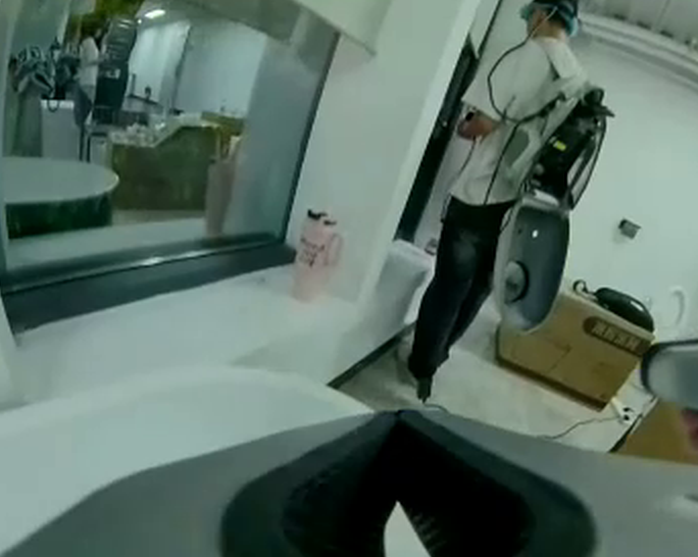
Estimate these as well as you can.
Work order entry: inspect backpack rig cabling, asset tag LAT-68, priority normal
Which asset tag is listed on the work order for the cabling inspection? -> LAT-68
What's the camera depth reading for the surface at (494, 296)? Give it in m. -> 0.939 m.
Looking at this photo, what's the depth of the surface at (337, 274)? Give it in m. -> 0.985 m.
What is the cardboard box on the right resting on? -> The floor
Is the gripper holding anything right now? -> Nothing that can be seen
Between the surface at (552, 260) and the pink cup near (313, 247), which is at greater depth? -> The surface at (552, 260).
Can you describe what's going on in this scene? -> A tilted, wide view shows a white-walled room where a person in a light shirt and dark trousers stands with their back to the camera, wearing a backpack-like rig with cables. On the left is a large window or glass panel with a white ledge in front of it, and a cardboard box sits on the floor to the right. Dark and grey gripper parts fill the bottom of the picture.
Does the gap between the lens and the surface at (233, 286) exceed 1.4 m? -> No.
